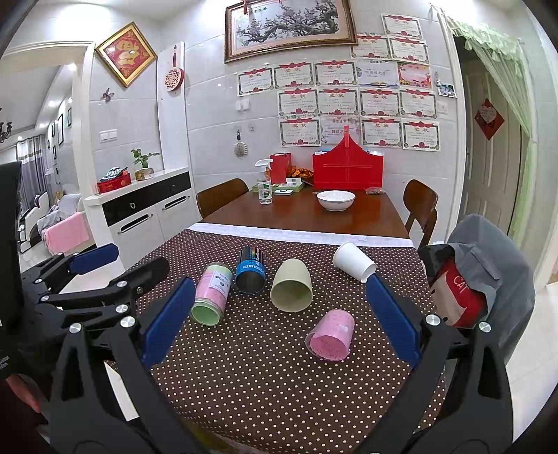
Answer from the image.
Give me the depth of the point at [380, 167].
43.2 inches

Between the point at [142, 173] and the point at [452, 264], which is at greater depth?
The point at [142, 173]

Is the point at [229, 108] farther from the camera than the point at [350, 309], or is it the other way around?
The point at [229, 108]

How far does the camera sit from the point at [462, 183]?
43.1 inches

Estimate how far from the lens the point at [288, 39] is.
43.7 inches

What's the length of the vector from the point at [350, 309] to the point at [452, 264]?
18.9 inches

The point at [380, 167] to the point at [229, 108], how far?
44.3 inches

